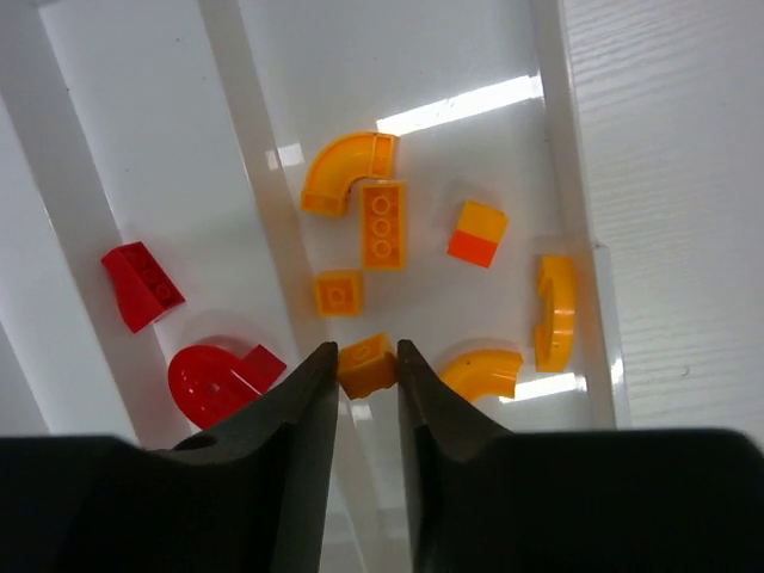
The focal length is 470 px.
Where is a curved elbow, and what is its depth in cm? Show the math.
Position in the image: (346, 168)
Edges: (301, 206), (393, 136)
Size in the image = √((393 − 301)² + (206 − 136)²) = 116 px
Actual size ≈ 4.2 cm
Depth = focal length × actual size ÷ size in the image = 470 × 4.2 ÷ 116 = 17.0 cm
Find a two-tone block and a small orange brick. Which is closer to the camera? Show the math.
Two-tone block: at (478, 233), depth ≈ 16.4 cm
Small orange brick: at (367, 368), depth ≈ 14.1 cm
Comparison: 14.1 < 16.4
Answer: small orange brick
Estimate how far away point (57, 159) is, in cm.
18.1
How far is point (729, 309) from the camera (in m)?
0.173
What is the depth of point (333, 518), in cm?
22.6
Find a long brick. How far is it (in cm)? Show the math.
Position in the image: (382, 223)
Edges: (382, 182), (382, 269)
Size in the image = 269 − 182 = 87 px
Actual size ≈ 3.2 cm
Depth = focal length × actual size ÷ size in the image = 470 × 3.2 ÷ 87 = 17.3 cm
